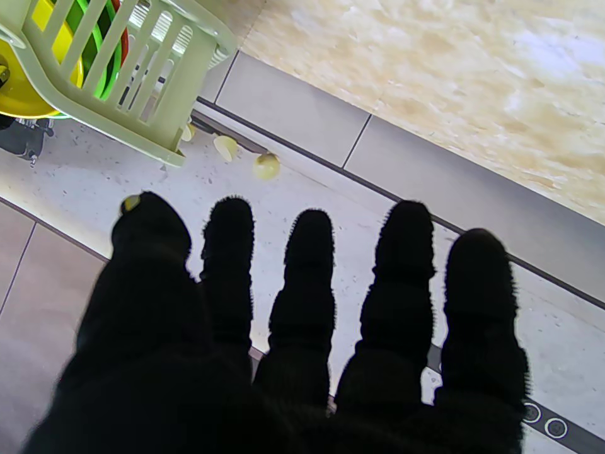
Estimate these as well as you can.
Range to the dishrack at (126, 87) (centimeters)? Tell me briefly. Looks like 32.8 cm.
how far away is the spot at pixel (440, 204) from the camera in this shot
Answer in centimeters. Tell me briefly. 52.0 cm from the camera.
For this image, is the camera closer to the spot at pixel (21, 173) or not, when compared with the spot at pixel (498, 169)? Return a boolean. False
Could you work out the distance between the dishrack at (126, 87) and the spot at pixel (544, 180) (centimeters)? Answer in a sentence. It comes to 47.4 cm.
